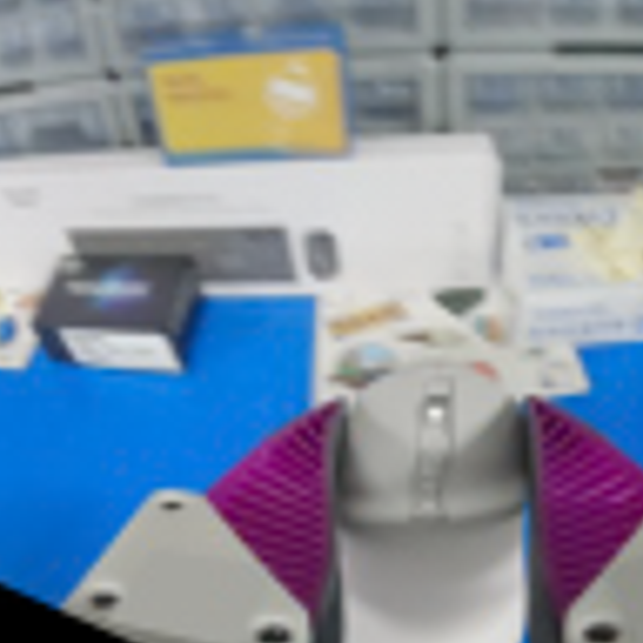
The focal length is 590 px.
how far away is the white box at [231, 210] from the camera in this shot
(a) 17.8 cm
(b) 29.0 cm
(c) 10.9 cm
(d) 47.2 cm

(d) 47.2 cm

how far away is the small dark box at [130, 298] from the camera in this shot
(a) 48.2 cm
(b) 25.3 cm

(a) 48.2 cm

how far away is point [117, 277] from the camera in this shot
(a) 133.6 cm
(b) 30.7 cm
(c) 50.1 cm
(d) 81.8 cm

(c) 50.1 cm

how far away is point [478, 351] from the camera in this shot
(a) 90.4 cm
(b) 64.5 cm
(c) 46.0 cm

(c) 46.0 cm

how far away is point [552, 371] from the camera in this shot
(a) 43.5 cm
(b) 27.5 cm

(a) 43.5 cm

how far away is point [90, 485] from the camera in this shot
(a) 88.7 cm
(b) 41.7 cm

(b) 41.7 cm

